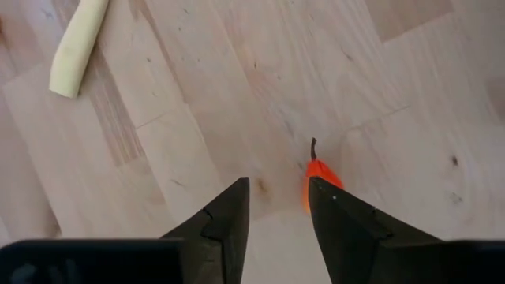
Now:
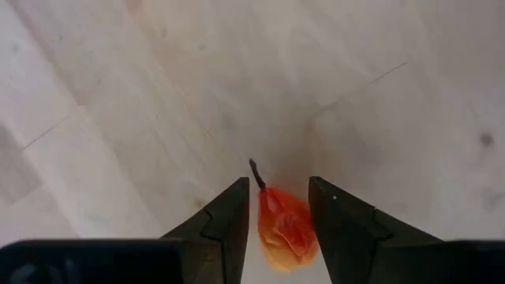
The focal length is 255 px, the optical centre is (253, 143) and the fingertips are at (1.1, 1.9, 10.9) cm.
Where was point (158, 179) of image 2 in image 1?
[233, 162]
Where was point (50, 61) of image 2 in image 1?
[171, 70]
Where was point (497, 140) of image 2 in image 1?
[461, 161]
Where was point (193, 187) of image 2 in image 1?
[258, 171]
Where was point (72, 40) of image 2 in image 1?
[190, 60]
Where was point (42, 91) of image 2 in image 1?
[160, 90]
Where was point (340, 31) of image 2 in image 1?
[370, 81]
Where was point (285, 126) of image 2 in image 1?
[327, 136]
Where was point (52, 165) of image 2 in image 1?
[155, 142]
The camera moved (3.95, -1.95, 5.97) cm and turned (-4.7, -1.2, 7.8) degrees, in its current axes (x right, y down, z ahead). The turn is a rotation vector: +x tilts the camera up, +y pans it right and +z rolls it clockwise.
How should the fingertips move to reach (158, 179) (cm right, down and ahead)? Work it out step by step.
In image 1: (233, 162)
Lens distortion: small
With the camera's turn undone = (233, 162) rotated by (4.7, 1.2, -7.8) degrees = (240, 143)
Disparity in x = 240 − 158 = 82 px
Pixels from centre = 240 − 253 = -13 px
Depth = (focal length × move right − pixels from centre × move ahead) / disparity = (255 × 3.95 − (-13) × 5.97) / 82 = (1007.25 − (-77.61)) / 82 = 1084.86 / 82 = 13.2 cm
Right of the camera = (x − centre x) × depth / focal length = (158 − 253) × 13.2 / 255 = -4.9 cm
Down from the camera = (y − centre y) × depth / focal length = (179 − 143) × 13.2 / 255 = 1.9 cm
Offset = (right, down, depth) − fingertips = (-4.9, 1.9, 13.2) − (1.1, 1.9, 10.9) = (-6.0, 0.0, 2.3) cm
Between the fingers? no
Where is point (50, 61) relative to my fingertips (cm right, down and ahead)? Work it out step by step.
In image 1: (171, 70)
Lens distortion: small
With the camera's turn undone = (171, 70) rotated by (4.7, 1.2, -7.8) degrees = (164, 59)
Disparity in x = 164 − 50 = 114 px
Pixels from centre = 164 − 253 = -89 px
Depth = (focal length × move right − pixels from centre × move ahead) / disparity = (255 × 3.95 − (-89) × 5.97) / 114 = (1007.25 − (-531.33)) / 114 = 1538.58 / 114 = 13.5 cm
Right of the camera ≈ -10.9 cm
Down from the camera ≈ -4.4 cm
Offset = (right, down, depth) − fingertips = (-10.9, -4.4, 13.5) − (1.1, 1.9, 10.9) = (-12.0, -6.3, 2.6) cm
Between the fingers? no
